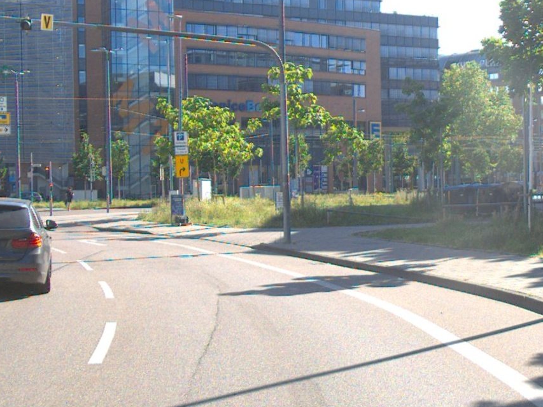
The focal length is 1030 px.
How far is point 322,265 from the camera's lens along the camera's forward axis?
21.5 metres

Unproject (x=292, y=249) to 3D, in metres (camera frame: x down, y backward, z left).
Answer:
(1.12, -26.06, -0.54)

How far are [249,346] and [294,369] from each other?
5.01 ft

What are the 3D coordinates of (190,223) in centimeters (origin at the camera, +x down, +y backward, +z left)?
(82, -4383, 340)

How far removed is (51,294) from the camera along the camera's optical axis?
50.6 ft

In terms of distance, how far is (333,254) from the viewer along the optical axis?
2327 cm

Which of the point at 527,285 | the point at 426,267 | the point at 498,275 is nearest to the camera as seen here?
the point at 527,285

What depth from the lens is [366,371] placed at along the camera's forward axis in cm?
871

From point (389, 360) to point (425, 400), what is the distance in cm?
157

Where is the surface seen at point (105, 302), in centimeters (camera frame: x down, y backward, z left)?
(132, -1461, 231)

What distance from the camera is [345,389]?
314 inches

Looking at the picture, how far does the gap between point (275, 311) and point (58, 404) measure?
5.74 meters

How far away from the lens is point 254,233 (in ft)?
111

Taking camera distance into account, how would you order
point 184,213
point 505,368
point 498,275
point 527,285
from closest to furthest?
point 505,368, point 527,285, point 498,275, point 184,213

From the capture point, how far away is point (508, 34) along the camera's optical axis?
22.6 meters

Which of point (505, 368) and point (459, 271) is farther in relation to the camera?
point (459, 271)

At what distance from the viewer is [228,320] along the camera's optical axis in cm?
1230

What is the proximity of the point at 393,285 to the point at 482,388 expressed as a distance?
8499mm

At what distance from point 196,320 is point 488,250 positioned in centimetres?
1032

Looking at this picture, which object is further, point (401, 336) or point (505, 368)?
point (401, 336)

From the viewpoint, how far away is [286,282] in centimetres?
1734

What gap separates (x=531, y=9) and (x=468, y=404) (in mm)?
16273
